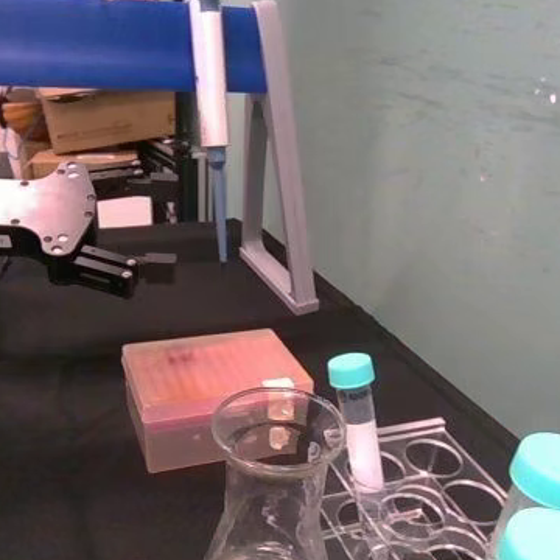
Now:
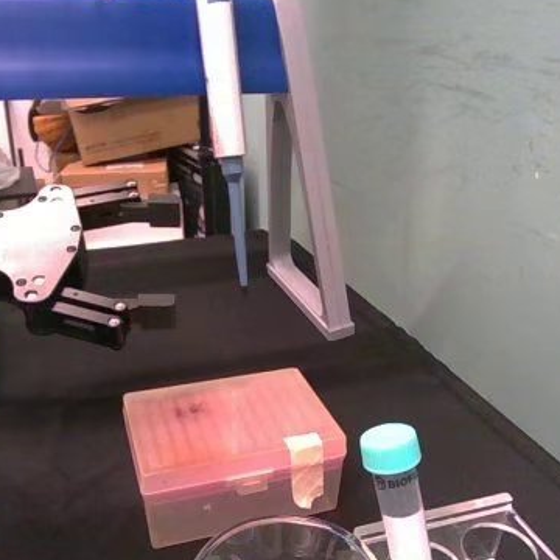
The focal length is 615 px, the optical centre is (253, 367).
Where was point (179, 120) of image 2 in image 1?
[151, 115]
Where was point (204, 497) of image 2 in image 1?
[195, 427]
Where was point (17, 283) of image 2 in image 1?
[45, 240]
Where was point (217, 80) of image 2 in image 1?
[205, 78]
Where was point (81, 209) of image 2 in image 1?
[94, 182]
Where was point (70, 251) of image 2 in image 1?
[88, 215]
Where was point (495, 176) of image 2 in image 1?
[446, 178]
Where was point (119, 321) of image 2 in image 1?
[130, 273]
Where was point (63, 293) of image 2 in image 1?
[82, 249]
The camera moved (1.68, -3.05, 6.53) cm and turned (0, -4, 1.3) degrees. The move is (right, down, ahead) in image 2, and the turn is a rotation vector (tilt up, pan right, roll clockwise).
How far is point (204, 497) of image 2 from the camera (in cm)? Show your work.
Match in image 1: (195, 427)
Lens distortion: small
Without the rotation = (195, 427) rotated by (0, 4, -1.3) degrees = (239, 428)
Shift in y = 428 - 497 = -69 px
Pixels from centre = 428 - 367 = 61 px
Depth = (focal length × move down - pixels from centre × move ahead) / shift = (615 × (-3.05) - 61 × 6.53) / (-69) = (-1875.75 - 398.33) / (-69) = -2274.08 / (-69) = 33.0 cm
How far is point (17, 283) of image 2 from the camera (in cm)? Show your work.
Match in image 1: (45, 240)
Lens distortion: small
Without the rotation = (45, 240) rotated by (0, 4, -1.3) degrees = (89, 247)
Shift in x = 89 - 17 = 72 px
Pixels from centre = 89 - 253 = -164 px
Depth = (focal length × move right - pixels from centre × move ahead) / shift = (615 × 1.68 - (-164) × 6.53) / 72 = (1033.2 - (-1070.92)) / 72 = 2104.12 / 72 = 29.2 cm
